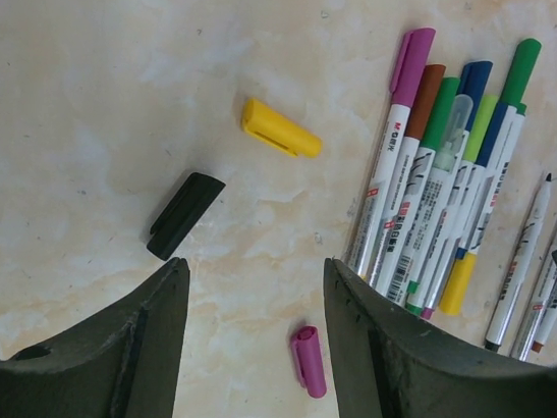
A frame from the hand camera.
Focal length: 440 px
please estimate depth for the magenta cap seen at [416, 42]
A) 82 mm B) 136 mm C) 225 mm D) 50 mm
-> C) 225 mm
In 3D, how far are the fingertips from the yellow cap seen at [267, 124]?
A) 44 mm B) 118 mm C) 72 mm
-> C) 72 mm
Should the hand be moved left or right to match up with the magenta cap seen at [416, 42]?
A) left B) right
-> B) right
